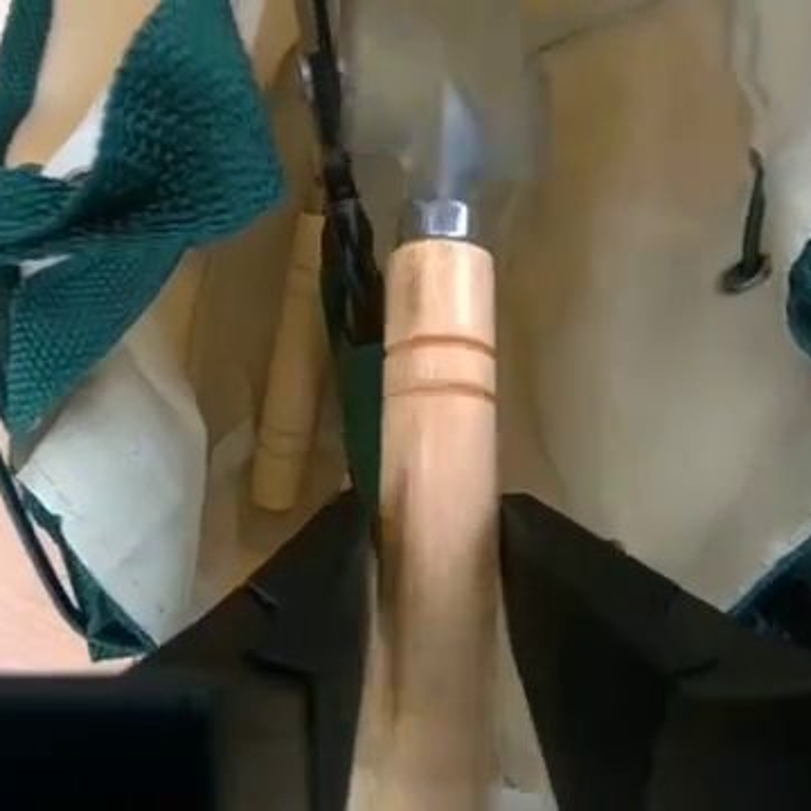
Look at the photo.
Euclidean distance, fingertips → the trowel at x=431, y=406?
about 0.021 m
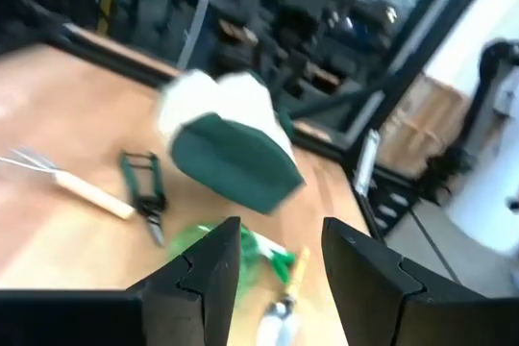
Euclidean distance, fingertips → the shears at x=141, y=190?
about 0.347 m
